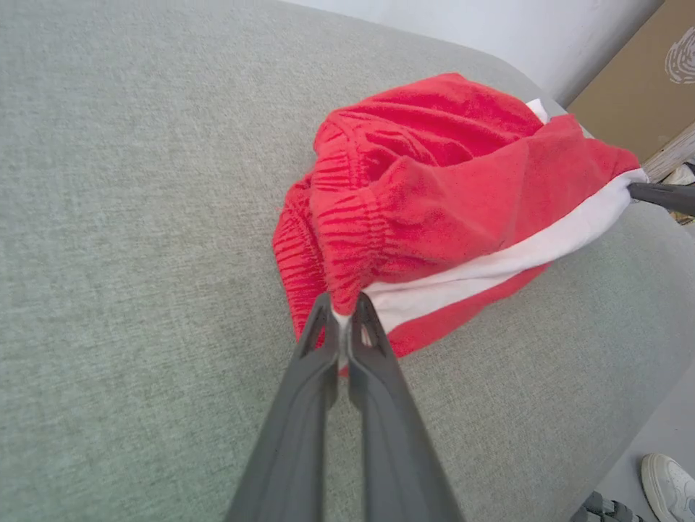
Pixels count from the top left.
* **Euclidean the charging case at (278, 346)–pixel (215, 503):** not in the image
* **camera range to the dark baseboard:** not in view
